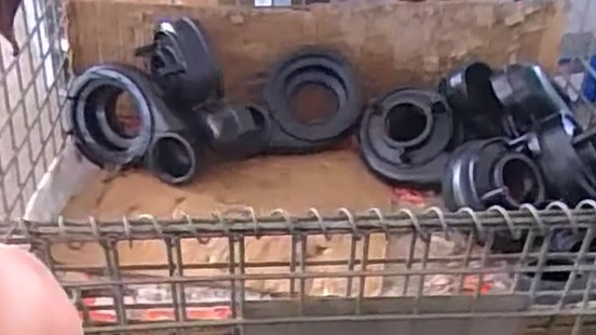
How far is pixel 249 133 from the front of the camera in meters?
1.006

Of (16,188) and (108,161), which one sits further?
(108,161)

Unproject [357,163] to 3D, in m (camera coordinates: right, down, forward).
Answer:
(0.086, -0.005, 1.012)

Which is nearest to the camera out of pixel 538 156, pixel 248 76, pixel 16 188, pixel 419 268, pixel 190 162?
pixel 419 268

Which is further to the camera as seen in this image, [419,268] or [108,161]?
[108,161]

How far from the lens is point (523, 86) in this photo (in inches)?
35.88

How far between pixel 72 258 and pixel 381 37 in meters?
0.640

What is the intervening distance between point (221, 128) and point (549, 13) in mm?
508

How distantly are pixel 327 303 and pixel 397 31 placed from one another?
573 millimetres

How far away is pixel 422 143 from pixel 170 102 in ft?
1.154

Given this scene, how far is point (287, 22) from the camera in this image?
102.3cm

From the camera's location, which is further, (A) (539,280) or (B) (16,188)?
(B) (16,188)

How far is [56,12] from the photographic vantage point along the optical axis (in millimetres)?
995

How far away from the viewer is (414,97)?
38.03 inches

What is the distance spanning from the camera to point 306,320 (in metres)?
0.597

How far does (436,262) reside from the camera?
0.574 metres

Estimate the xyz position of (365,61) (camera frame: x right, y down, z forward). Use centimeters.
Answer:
(10.2, -16.1, 107.6)

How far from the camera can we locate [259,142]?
3.360 feet

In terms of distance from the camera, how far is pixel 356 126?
3.321ft

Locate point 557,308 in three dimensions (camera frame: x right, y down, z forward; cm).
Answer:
(22.6, 12.3, 61.1)

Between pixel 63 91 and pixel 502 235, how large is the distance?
2.251ft

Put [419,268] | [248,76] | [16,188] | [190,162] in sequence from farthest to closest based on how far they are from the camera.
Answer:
[248,76], [190,162], [16,188], [419,268]

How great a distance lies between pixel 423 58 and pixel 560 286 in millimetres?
553
